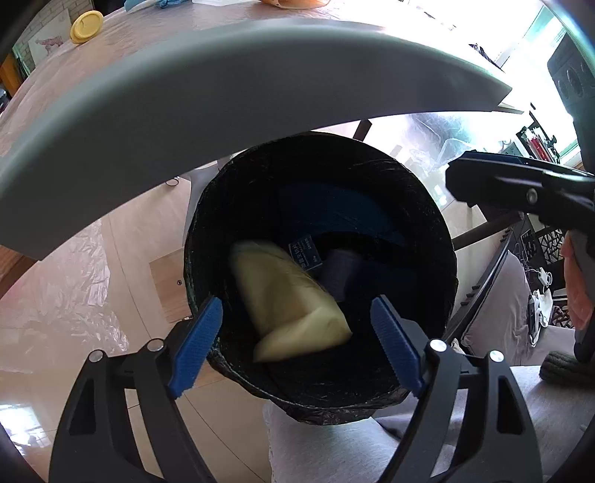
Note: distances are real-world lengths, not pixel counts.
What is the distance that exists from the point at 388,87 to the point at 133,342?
1.037 meters

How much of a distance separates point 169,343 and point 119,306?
969 mm

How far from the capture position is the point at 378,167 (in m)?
0.207

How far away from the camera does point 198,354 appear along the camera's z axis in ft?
0.260

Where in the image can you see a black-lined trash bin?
(439, 230)

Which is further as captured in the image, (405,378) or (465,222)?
(465,222)

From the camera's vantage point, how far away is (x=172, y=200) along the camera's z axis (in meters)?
0.896

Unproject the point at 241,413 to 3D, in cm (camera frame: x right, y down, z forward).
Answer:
(-20.4, 64.5, 67.4)

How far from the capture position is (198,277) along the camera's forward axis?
6.26 inches

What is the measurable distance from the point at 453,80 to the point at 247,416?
987 mm

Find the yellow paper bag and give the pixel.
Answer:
(286, 297)

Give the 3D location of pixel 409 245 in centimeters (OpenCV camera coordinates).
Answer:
(12.4, 0.2, 22.6)

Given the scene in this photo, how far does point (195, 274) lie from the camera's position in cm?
15.3

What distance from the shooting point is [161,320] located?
2.431 feet

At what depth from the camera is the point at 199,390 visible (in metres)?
0.679

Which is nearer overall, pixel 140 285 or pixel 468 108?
pixel 468 108

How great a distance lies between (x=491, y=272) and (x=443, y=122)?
77.0 centimetres

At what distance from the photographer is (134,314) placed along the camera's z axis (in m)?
0.725

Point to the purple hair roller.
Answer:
[340,273]

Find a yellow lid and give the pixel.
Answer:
(86, 26)
